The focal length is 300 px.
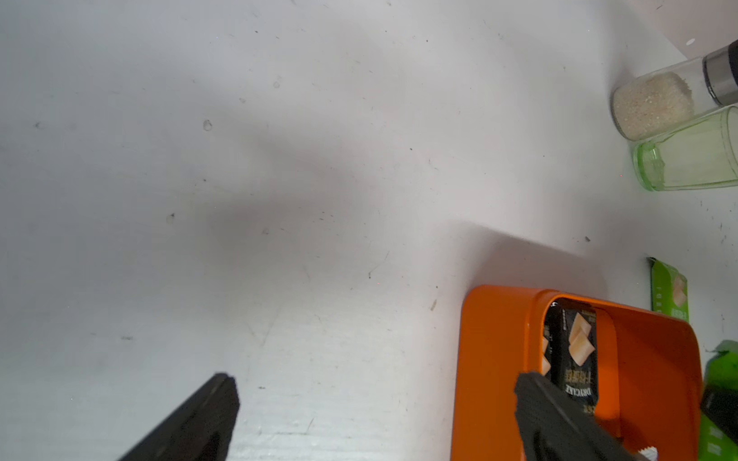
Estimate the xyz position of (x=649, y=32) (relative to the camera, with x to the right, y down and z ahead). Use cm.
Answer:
(39.7, -26.1, 40.1)

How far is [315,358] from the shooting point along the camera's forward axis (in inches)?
6.76

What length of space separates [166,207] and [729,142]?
44.8 cm

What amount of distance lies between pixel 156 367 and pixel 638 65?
22.24 inches

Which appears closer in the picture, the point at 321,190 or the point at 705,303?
the point at 321,190

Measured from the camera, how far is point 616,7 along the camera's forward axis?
368 millimetres

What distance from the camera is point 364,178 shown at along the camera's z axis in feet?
0.64

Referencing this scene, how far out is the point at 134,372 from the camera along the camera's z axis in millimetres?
140

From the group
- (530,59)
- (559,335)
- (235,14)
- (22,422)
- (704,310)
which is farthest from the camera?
(704,310)

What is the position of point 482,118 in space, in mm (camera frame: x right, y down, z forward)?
(94, -87, 245)

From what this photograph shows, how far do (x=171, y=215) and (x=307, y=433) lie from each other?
12.5cm

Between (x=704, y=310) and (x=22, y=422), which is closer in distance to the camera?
(x=22, y=422)

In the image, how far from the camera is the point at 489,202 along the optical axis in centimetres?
23.8

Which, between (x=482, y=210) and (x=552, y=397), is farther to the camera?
(x=482, y=210)

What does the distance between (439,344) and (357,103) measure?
159mm

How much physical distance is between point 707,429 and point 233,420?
270 millimetres

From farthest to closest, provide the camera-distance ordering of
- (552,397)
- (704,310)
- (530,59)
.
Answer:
(704,310), (530,59), (552,397)

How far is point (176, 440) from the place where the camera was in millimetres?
72

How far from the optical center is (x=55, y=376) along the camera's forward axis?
130 mm

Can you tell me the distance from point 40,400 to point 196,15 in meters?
0.18

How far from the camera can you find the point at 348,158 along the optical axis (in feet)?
0.63

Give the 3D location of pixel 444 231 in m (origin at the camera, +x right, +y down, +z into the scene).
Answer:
(0.054, 0.000, 0.216)

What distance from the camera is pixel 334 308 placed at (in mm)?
179
